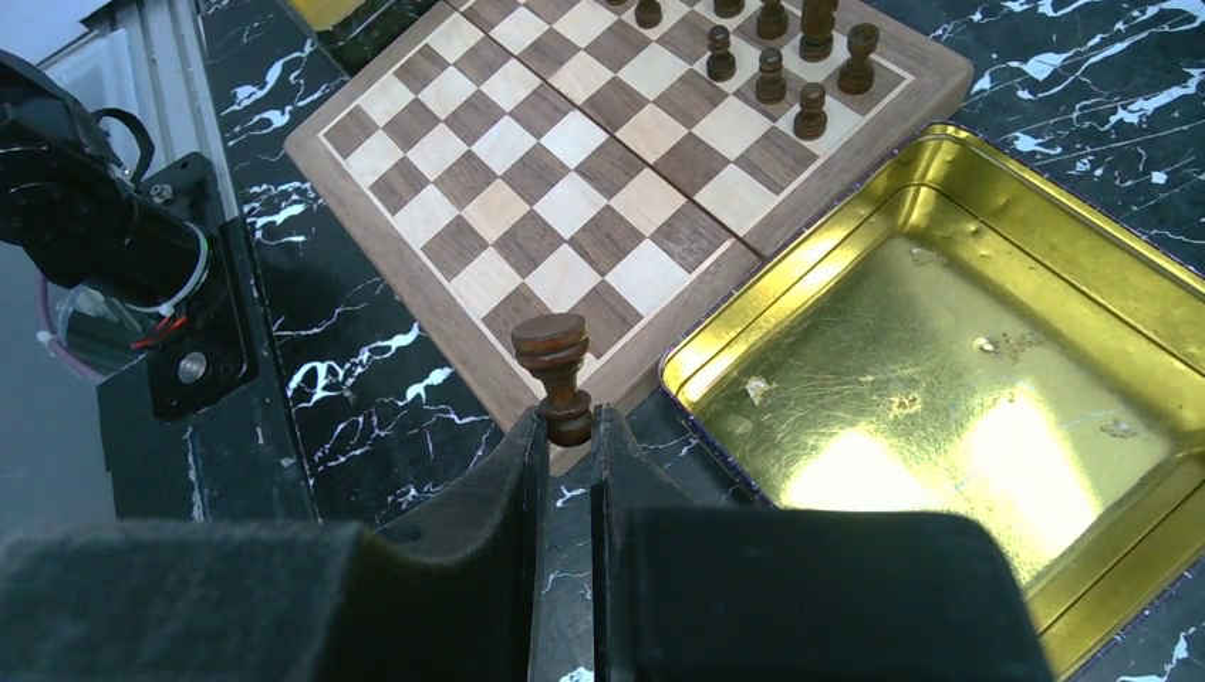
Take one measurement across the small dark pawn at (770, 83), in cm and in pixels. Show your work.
True span ≈ 2.7 cm
Edge pixels: (770, 47), (770, 104)
Apparent span = 104 − 47 = 57 px
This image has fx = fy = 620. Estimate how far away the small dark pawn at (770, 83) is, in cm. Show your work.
Distance = focal length × true span / apparent span = 620 × 2.7 / 57 = 29.4 cm
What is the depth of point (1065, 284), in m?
0.271
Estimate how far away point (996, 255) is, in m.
0.282
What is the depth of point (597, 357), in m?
0.294
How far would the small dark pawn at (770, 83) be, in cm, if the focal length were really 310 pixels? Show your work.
Distance = focal length × true span / apparent span = 310 × 2.7 / 57 = 14.7 cm
